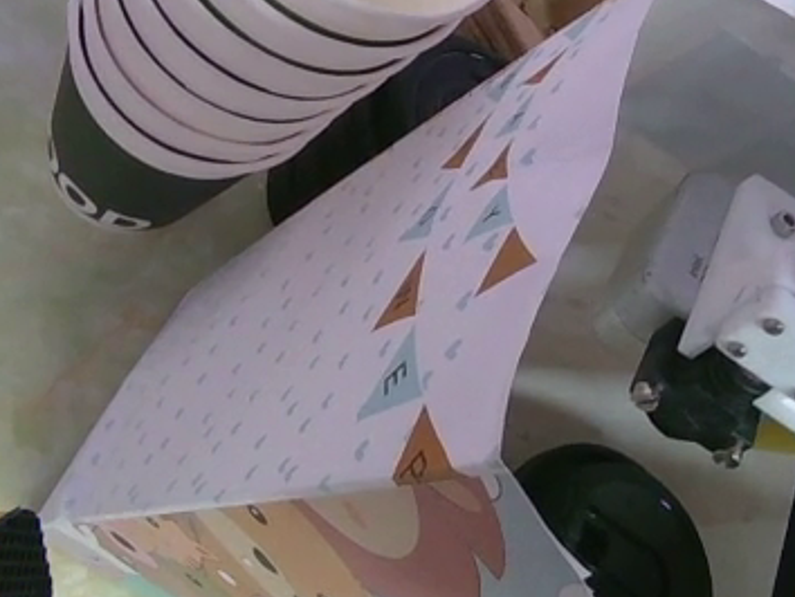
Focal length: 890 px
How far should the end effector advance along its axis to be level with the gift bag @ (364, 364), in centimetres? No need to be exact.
6 cm.
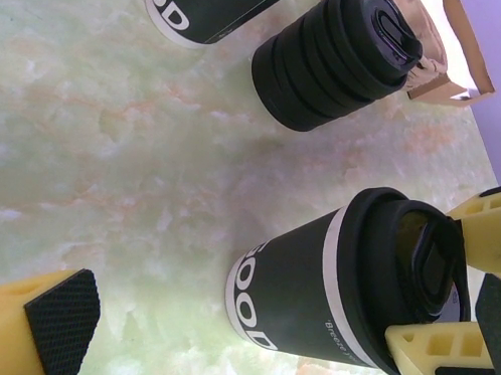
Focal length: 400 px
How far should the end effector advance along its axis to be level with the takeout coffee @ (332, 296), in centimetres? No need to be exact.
5 cm.
